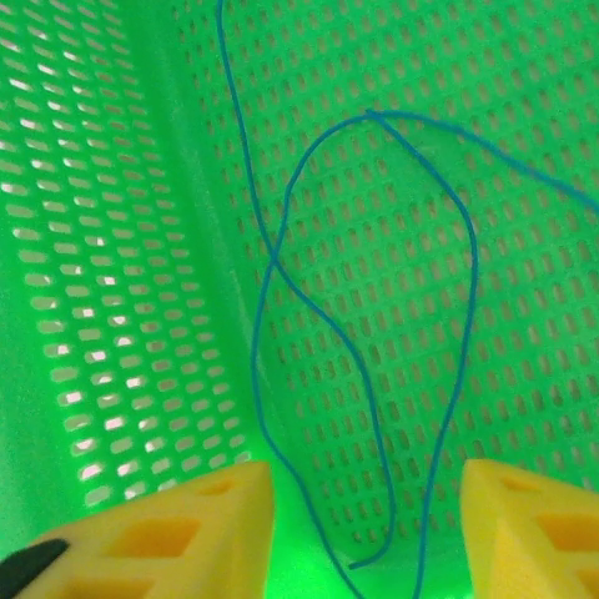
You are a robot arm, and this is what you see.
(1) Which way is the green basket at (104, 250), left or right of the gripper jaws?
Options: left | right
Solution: left
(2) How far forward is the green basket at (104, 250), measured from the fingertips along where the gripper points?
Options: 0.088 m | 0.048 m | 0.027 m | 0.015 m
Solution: 0.088 m
